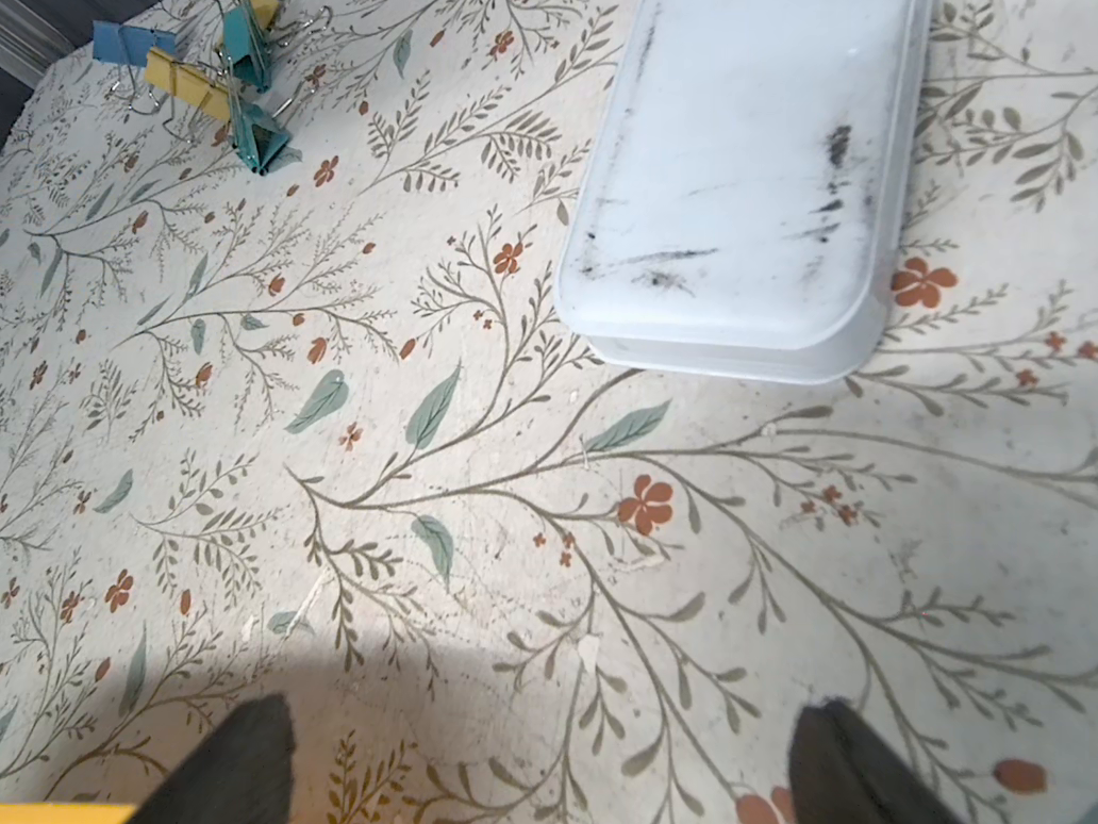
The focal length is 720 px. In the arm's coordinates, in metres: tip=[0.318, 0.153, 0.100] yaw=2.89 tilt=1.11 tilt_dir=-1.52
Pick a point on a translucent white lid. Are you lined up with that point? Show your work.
Translucent white lid: pixel (763, 69)
Where the gripper would land if it went straight down: (751, 771)
Gap right in the image ~ 0.037 m
Gap up in the image ~ 0.157 m
Image right, in the arm's axes = (cos(yaw), sin(yaw)) = (cos(2.89), sin(2.89)) = (-0.969, 0.249)
Image up, in the arm's axes = (-sin(yaw), cos(yaw)) = (-0.249, -0.969)
Move = gap right * image right + gap up * image up = 0.037 * (-0.969, 0.249) + 0.157 * (-0.249, -0.969) = (-0.075, -0.143) m
New position = tip + move = (0.318, 0.153) + (-0.075, -0.143) = (0.243, 0.010) m
Distance to move = sqrt((-0.075)**2 + (-0.143)**2) = 0.161 m
Lined up (within 0.02 m)? 0.161 >= 0.02, so no
